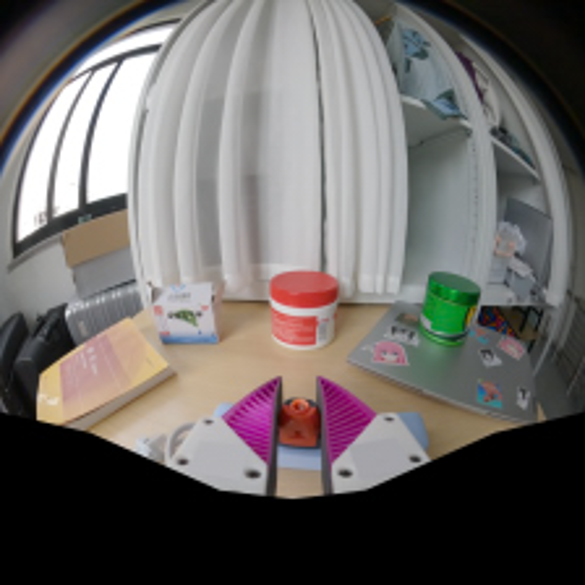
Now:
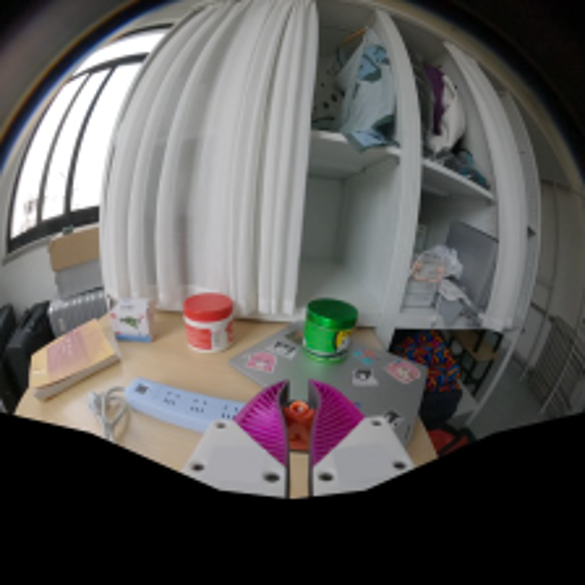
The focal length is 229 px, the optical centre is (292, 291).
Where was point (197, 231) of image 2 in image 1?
[272, 194]
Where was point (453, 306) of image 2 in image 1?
[525, 282]
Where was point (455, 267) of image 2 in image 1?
[521, 243]
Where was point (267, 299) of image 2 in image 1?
[372, 274]
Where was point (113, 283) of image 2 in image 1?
[154, 267]
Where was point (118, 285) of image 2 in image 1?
[162, 270]
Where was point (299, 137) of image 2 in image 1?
[388, 94]
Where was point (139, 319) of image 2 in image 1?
[200, 312]
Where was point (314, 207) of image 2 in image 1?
hidden
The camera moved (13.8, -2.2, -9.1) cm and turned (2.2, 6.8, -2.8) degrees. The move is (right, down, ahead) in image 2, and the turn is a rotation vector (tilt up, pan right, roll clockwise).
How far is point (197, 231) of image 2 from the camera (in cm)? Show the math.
In image 1: (272, 194)
Lens distortion: too large to triangulate
Depth by eye ≈ 45.4 cm
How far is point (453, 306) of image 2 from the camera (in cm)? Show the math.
In image 1: (525, 282)
Lens distortion: too large to triangulate
Depth by eye ≈ 49.7 cm
